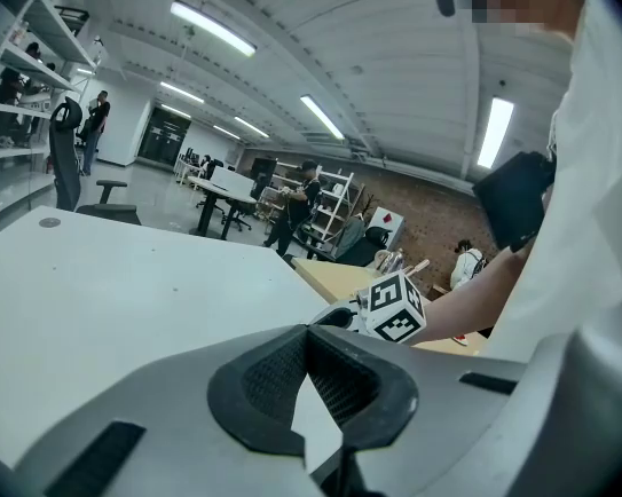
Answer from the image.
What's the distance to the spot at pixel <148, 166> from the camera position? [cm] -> 407.4 cm.
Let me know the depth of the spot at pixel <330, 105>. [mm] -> 2643 mm.
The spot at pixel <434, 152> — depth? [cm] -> 255.2 cm.
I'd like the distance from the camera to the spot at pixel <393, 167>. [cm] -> 328.2 cm.
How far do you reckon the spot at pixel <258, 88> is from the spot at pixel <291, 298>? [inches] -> 168.9 in.
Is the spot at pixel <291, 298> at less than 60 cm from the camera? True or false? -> True.
